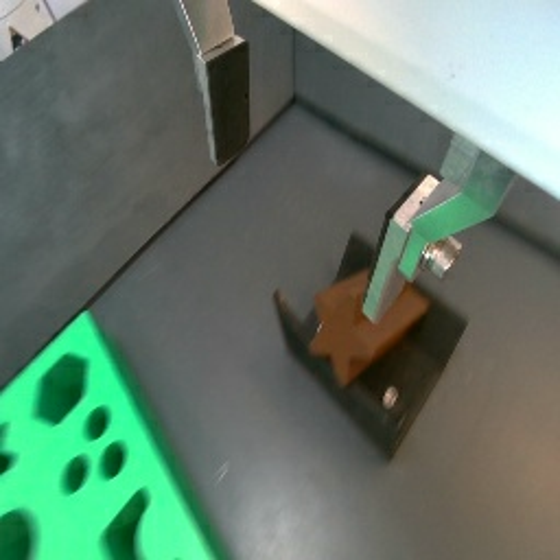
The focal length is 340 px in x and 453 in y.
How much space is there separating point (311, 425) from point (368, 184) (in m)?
0.23

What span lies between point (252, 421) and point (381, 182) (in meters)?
0.26

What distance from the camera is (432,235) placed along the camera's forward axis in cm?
10.2

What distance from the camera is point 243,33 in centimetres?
46.6

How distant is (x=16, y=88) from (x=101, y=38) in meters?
0.10

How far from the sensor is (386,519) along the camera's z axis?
10.35 inches

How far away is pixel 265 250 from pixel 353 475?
0.20 metres

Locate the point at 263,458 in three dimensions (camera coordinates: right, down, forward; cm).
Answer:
(-0.9, 11.6, 30.0)

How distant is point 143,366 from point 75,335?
0.07 meters

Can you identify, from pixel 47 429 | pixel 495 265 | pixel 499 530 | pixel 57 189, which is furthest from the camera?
pixel 57 189

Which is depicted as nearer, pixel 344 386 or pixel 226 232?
pixel 344 386

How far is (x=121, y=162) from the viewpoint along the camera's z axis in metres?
0.41

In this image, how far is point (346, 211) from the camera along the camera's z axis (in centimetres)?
40.1

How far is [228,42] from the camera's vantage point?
13.5 cm

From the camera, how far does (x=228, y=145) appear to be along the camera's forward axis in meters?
0.14

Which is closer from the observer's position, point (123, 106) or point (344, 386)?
point (344, 386)

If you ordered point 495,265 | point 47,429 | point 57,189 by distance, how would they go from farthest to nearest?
point 57,189, point 495,265, point 47,429

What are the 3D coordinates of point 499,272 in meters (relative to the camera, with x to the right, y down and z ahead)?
(0.222, -0.007, 0.333)

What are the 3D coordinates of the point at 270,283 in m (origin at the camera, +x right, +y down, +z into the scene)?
(-0.004, 0.001, 0.378)

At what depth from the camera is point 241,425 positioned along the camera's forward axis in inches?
12.42

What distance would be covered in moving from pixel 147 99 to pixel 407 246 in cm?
40.5

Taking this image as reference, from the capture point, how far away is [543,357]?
0.29m

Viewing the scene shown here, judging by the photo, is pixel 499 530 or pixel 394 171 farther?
pixel 394 171
